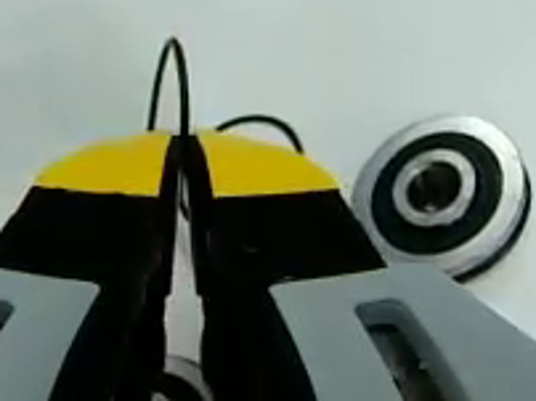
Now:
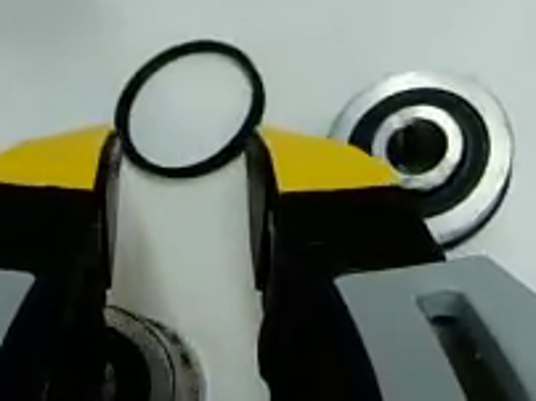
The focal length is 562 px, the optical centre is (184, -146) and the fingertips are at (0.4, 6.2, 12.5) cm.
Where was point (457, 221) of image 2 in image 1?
[471, 252]
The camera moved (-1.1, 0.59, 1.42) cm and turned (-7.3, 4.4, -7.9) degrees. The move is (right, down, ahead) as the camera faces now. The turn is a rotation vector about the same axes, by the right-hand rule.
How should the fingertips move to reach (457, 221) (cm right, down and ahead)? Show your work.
Same point in image 1: (471, 252)
Lens distortion: large, but it mostly cancels out here
Without the rotation = (471, 252) rotated by (7.3, -4.4, 7.9) degrees = (353, 171)
Parallax in x = 353 − 457 = -104 px
Pixels from centre = 353 − 184 = 169 px
Depth = (focal length × move right − pixels from centre × move ahead) / parallax = (562 × (-1.1) − 169 × 1.42) / (-104) = (-618.2 − 239.98) / (-104) = -858.18 / (-104) = 8.3 cm
Right of the camera ≈ 5.3 cm
Down from the camera ≈ 7.1 cm
From the fingertips = (right, down, depth) − fingertips = (5.3, 7.1, 8.3) − (0.4, 6.2, 12.5) = (4.9, 0.9, -4.2) cm
Between the fingers? maybe
